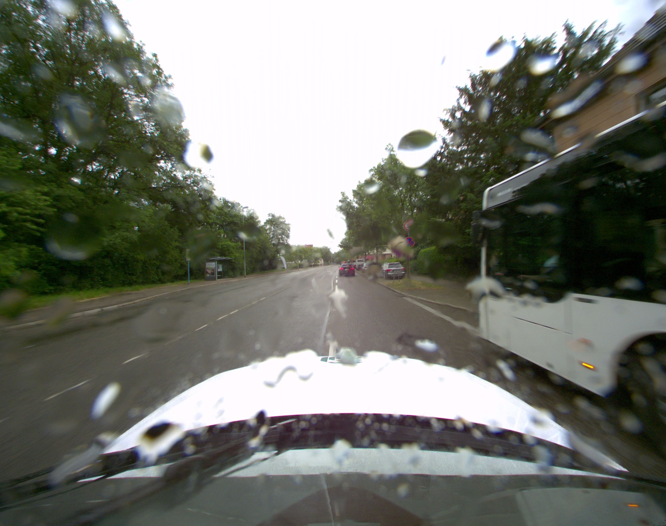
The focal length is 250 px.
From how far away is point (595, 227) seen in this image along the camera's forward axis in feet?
8.61

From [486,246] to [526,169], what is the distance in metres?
1.27

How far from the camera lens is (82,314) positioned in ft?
32.1

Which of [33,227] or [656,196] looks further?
[33,227]

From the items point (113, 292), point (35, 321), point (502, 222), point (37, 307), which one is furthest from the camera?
point (113, 292)

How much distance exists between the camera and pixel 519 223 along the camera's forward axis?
11.5 ft

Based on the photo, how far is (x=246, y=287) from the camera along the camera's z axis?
17.5m

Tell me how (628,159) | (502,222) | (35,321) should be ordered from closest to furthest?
1. (628,159)
2. (502,222)
3. (35,321)

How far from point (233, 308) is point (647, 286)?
373 inches

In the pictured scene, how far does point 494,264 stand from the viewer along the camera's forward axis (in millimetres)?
3891

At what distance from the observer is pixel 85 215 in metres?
16.8

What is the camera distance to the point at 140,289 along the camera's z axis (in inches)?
757

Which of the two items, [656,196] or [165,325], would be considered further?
[165,325]

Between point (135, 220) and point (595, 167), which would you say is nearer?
point (595, 167)

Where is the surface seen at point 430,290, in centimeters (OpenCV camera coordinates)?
(456, 142, 1226)

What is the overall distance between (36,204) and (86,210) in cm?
661

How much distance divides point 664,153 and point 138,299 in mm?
18346

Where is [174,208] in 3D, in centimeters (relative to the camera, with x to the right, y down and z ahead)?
(-1875, -600, 2865)

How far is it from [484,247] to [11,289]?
1973cm

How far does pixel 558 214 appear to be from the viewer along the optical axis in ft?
9.00

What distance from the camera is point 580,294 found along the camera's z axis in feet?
8.11

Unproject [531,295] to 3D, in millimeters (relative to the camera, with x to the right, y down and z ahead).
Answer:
(2315, 400, 2972)

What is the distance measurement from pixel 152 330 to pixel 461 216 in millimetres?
13788
